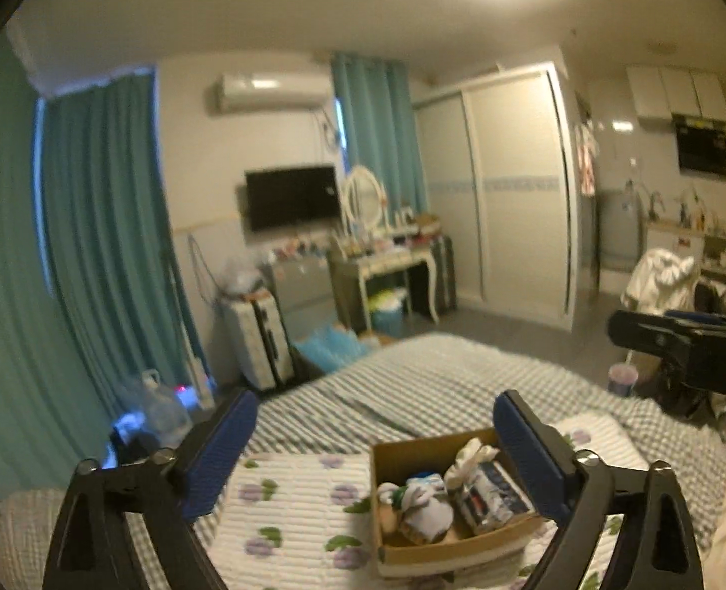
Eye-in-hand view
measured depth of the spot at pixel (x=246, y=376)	6.5ft.
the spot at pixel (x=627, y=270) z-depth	7.5ft.
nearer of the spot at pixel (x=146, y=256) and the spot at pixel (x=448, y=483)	The spot at pixel (x=448, y=483).
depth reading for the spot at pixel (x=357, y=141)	7.8ft.
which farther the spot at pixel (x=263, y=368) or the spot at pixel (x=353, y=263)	The spot at pixel (x=353, y=263).
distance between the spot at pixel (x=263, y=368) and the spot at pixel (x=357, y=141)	6.3ft.
